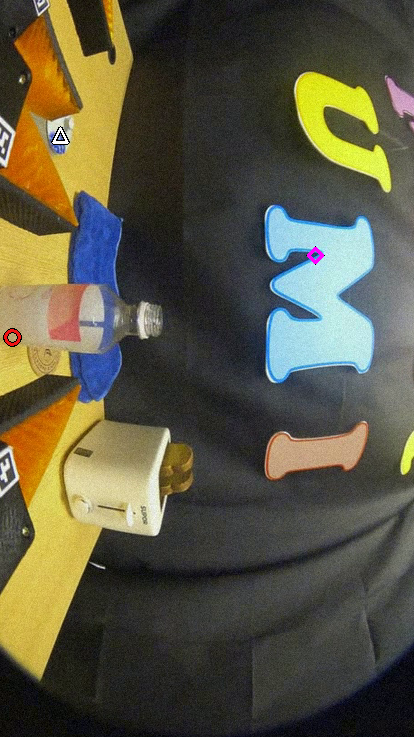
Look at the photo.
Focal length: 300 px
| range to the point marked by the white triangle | 16.3 centimetres |
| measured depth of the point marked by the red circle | 20.6 centimetres |
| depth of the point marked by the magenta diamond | 51.2 centimetres |
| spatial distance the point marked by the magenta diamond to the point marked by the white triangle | 54.0 centimetres |
